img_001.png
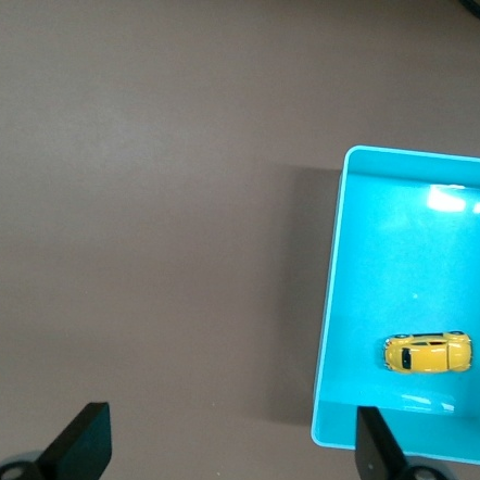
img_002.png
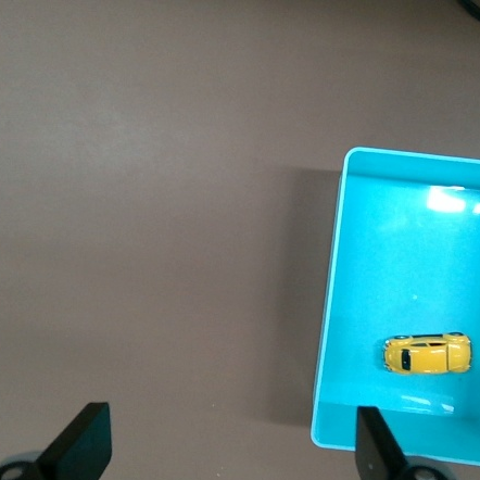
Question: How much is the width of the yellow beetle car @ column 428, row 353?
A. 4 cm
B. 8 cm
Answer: A

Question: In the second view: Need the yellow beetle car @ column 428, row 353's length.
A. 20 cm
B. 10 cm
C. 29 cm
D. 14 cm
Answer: B

